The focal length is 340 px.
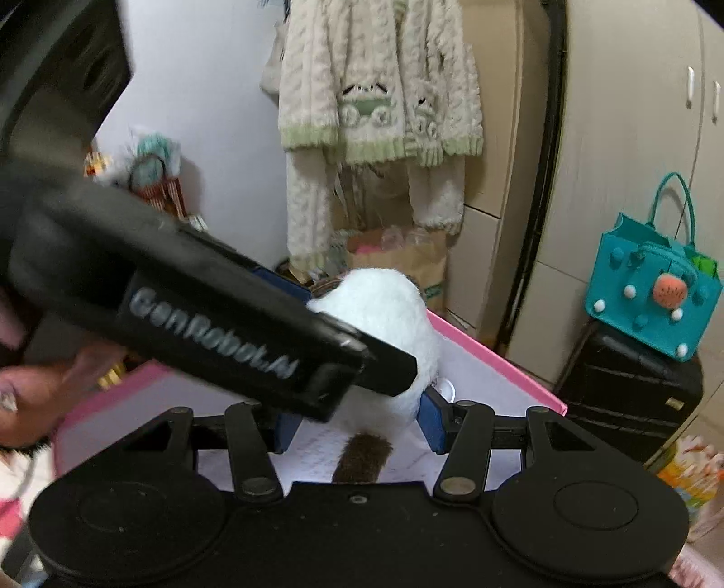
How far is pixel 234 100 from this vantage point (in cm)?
99.1

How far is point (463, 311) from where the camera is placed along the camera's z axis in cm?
122.4

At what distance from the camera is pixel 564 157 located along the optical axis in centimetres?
62.5

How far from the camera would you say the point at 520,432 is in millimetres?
89

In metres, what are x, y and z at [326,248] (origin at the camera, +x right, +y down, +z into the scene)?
(-0.080, -0.168, 0.873)

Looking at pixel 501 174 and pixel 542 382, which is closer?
pixel 501 174

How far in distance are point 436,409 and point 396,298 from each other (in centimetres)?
5.3

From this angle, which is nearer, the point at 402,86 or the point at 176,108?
the point at 402,86

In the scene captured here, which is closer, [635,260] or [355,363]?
[355,363]

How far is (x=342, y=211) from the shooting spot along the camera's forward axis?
1.269 meters

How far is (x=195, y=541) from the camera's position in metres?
0.042

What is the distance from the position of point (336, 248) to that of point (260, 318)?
39.46 inches

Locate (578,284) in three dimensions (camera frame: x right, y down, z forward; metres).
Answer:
(0.579, -0.074, 0.740)

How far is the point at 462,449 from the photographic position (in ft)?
0.248

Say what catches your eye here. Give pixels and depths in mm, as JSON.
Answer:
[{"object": "nubbly knit cardigan", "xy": [375, 91], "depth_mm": 623}]

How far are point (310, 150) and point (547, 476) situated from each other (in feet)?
2.520

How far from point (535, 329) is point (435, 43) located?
0.842m

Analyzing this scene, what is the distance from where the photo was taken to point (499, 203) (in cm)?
93.1
